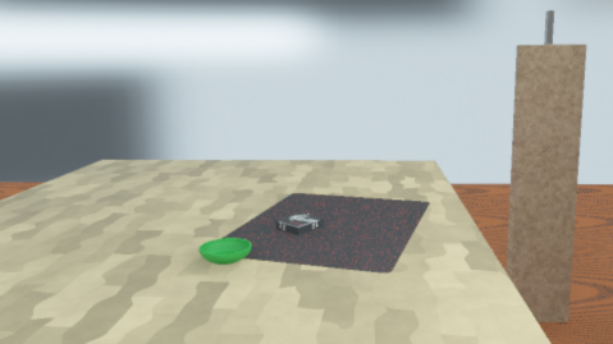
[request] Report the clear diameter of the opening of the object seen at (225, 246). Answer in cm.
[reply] roughly 8.4 centimeters
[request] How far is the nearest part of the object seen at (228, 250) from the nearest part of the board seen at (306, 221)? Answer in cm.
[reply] roughly 12.7 centimeters
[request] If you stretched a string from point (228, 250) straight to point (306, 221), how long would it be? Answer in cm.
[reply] roughly 18.1 centimeters
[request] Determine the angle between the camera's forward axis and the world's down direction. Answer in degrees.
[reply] roughly 78°
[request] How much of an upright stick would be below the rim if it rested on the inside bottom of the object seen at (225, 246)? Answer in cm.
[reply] roughly 2.0 centimeters
